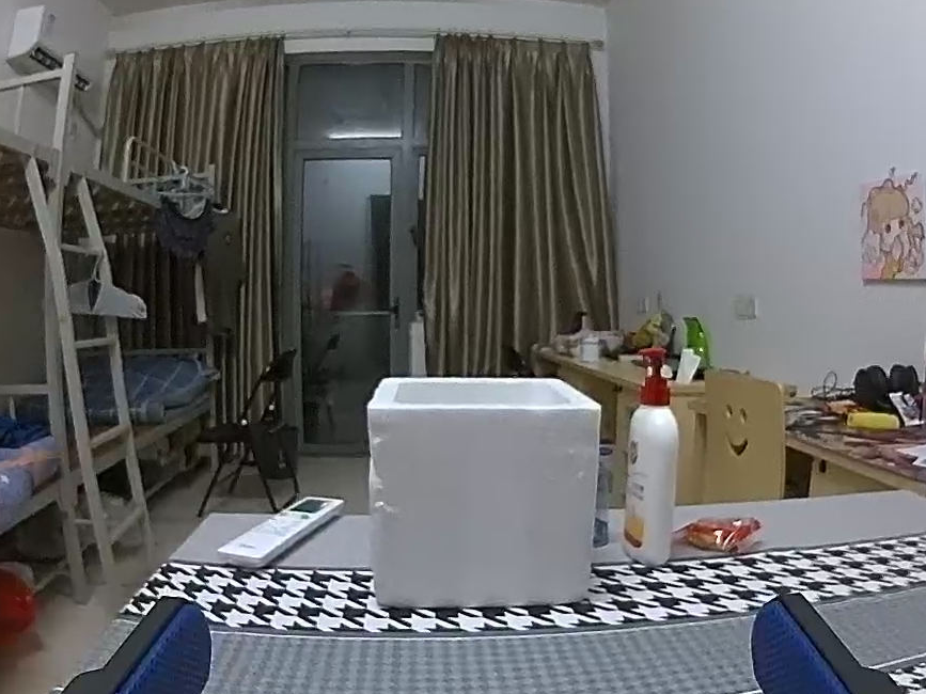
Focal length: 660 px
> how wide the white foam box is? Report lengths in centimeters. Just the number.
16.9
